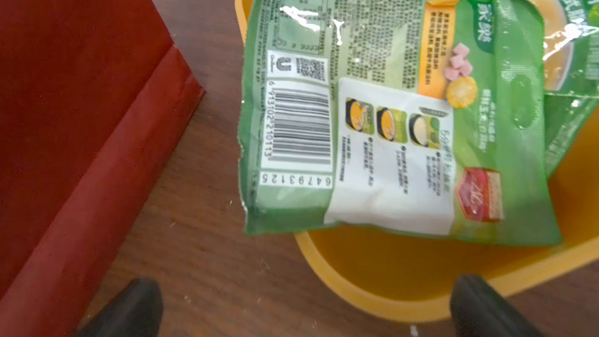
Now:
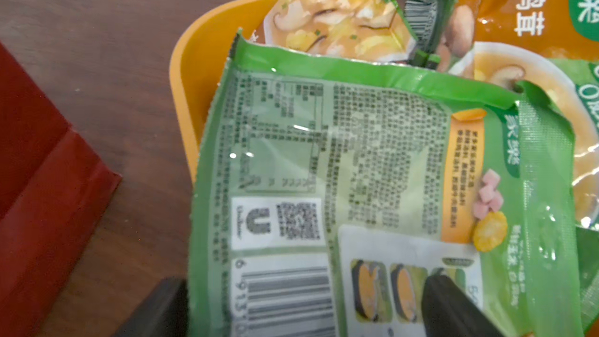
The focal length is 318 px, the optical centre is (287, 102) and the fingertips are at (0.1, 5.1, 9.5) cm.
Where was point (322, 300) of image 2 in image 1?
[322, 110]
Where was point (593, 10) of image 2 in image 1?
out of view
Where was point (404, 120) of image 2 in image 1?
[387, 4]
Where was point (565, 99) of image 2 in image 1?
out of view
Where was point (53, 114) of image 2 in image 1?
[164, 31]
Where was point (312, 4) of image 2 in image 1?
out of view
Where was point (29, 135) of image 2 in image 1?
[151, 42]
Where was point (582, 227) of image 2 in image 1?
[550, 94]
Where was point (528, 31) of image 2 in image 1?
out of view
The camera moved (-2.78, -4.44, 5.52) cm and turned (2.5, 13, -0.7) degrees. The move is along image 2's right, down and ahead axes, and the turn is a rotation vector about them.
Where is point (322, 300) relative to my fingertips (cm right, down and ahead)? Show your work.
Match in image 1: (322, 110)
Lens distortion: small
With the camera's turn undone = (322, 110) rotated by (-2.5, -13, 0.7) degrees = (249, 124)
Disparity in y = 124 − 300 = -176 px
Pixels from centre = 124 − 102 = 22 px
Depth = (focal length × move down − pixels from centre × move ahead) ÷ disparity = (318 × (-4.44) − 22 × 5.52) ÷ (-176) = (-1411.92 − 121.44) ÷ (-176) = -1533.36 ÷ (-176) = 8.7 cm
Right of the camera ≈ 0.9 cm
Down from the camera ≈ 5.1 cm
From the fingertips = (right, down, depth) − fingertips = (0.9, 5.1, 8.7) − (0.1, 5.1, 9.5) = (0.8, 0.0, -0.8) cm
Between the fingers? yes
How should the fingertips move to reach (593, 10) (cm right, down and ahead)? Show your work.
Match in image 1: out of view, so can't triangulate
Depth by eye ≈ 13.9 cm
Right of the camera ≈ 13.4 cm
Down from the camera ≈ -3.8 cm
From the fingertips = (right, down, depth) − fingertips = (13.4, -3.8, 13.9) − (0.1, 5.1, 9.5) = (13.3, -8.9, 4.4) cm
Between the fingers? no
